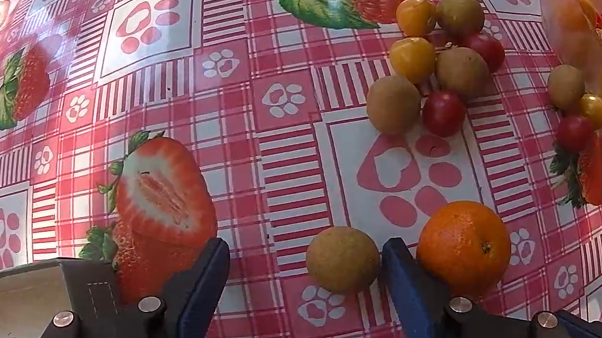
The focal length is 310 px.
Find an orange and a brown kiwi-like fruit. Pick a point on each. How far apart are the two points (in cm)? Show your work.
Orange: pixel (465, 247), depth ~ 9.4 cm
Brown kiwi-like fruit: pixel (342, 258), depth ~ 10.4 cm
Offset across the image ~ 4.2 cm
Depth offset = 10.4 - 9.4 = 1.0 cm
Distance = sqrt(offset across the image**2 + depth offset**2) = sqrt(4.2**2 + 1.0**2) = 4.3 cm
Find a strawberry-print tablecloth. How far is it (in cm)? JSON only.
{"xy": [200, 101], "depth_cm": 14.8}
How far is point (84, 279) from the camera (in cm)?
9.9
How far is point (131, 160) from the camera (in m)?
0.14
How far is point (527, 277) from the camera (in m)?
0.12
